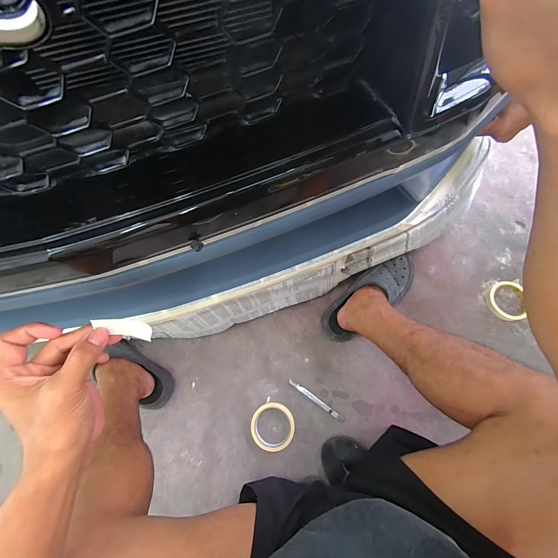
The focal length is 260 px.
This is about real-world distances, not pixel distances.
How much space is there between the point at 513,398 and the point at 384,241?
0.33m

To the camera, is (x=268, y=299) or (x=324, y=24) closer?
(x=324, y=24)

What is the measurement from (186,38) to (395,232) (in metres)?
0.47

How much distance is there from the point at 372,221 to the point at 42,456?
54.2 centimetres

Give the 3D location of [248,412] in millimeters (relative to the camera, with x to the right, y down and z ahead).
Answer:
(-71, 310, 613)

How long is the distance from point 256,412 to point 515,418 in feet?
1.51

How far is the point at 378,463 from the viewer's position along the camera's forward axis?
506mm

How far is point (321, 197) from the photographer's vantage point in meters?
0.33

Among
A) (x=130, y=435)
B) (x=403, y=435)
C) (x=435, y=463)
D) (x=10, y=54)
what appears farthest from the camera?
(x=403, y=435)

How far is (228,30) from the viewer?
0.601 feet

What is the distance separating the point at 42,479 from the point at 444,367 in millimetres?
495

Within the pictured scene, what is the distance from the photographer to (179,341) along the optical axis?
2.203 feet

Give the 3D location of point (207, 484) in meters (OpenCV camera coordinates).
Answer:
(-0.157, 0.450, 0.578)

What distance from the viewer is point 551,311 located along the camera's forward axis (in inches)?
7.54

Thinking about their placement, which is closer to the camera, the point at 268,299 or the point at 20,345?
the point at 20,345

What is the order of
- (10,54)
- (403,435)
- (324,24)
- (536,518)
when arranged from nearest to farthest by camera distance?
(10,54), (324,24), (536,518), (403,435)

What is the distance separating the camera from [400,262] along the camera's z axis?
2.108 ft

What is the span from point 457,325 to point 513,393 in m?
0.34

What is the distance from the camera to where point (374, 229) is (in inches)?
20.37

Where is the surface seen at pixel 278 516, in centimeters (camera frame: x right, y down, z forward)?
(-0.1, 37.3, 41.5)

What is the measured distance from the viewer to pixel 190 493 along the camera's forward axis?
1.885 feet

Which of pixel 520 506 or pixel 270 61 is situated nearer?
pixel 270 61

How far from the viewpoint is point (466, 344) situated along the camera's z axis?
1.425 ft
